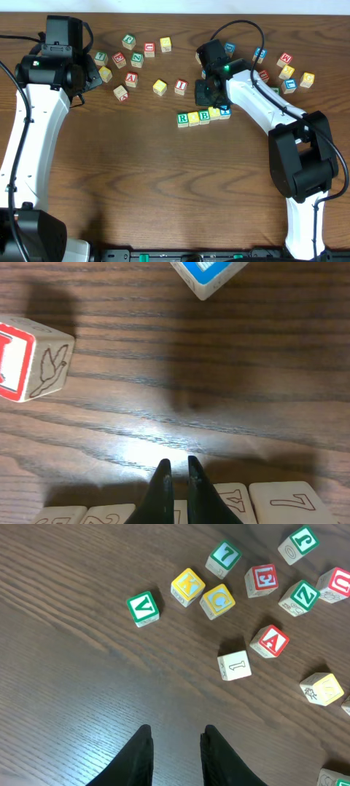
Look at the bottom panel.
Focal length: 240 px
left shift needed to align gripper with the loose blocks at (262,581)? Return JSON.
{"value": false}
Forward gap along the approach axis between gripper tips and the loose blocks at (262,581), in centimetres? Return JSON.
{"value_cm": 22.5}
